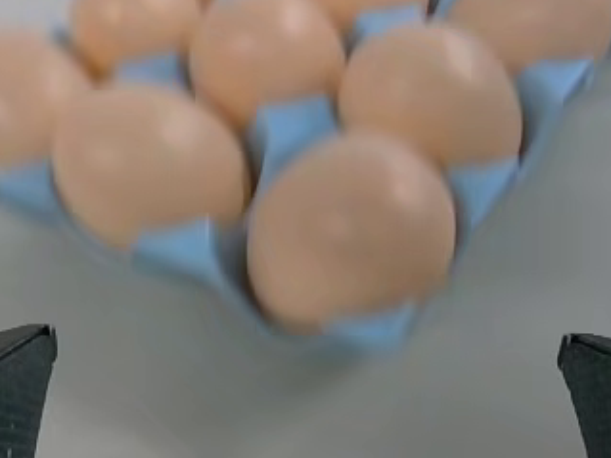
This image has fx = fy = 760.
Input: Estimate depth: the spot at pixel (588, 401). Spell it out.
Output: ninety-eight millimetres
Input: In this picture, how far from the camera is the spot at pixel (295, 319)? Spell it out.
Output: one hundred fifty-three millimetres
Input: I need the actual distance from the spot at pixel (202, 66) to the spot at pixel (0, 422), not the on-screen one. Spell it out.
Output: one hundred thirty-seven millimetres
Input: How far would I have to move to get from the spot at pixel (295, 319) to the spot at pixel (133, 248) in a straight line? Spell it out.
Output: thirty-eight millimetres
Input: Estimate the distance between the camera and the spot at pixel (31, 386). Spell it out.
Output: ninety-one millimetres
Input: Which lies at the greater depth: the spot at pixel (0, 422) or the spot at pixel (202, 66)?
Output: the spot at pixel (202, 66)
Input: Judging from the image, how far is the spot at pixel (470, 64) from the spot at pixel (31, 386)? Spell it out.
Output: one hundred twenty-seven millimetres
